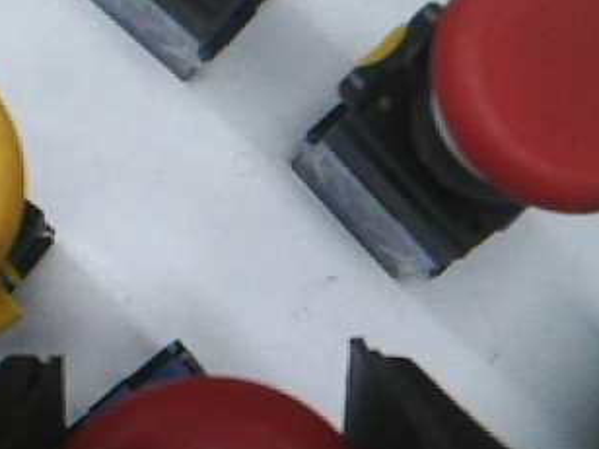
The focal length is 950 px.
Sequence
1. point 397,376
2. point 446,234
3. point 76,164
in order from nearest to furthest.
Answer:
point 397,376, point 446,234, point 76,164

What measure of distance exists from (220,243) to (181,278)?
0.01 meters

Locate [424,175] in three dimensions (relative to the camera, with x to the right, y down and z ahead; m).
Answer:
(0.021, -0.008, 0.163)

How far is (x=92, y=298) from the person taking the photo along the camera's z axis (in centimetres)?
18.6

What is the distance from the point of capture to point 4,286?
0.15 metres

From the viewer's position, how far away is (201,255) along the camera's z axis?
0.19 meters

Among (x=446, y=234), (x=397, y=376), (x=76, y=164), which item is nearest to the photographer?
(x=397, y=376)

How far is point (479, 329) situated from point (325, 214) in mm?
40

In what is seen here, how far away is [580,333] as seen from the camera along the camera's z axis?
0.691 ft

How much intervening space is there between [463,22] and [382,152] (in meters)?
0.04

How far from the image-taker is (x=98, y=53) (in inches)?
7.61

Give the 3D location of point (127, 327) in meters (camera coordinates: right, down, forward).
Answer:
(-0.034, 0.020, 0.187)

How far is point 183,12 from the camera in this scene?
0.555 feet

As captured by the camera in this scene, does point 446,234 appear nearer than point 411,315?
Yes

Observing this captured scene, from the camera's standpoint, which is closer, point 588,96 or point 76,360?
point 588,96

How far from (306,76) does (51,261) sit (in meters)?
0.07

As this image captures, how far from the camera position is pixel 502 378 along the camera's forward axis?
0.673 ft

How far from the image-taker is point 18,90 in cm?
18.8

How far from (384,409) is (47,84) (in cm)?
10.8

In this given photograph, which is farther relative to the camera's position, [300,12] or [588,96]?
[300,12]

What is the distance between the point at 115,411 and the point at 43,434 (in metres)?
0.01

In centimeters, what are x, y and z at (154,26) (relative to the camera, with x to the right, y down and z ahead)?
(-2.8, -3.8, 18.1)

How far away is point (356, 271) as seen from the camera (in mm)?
201
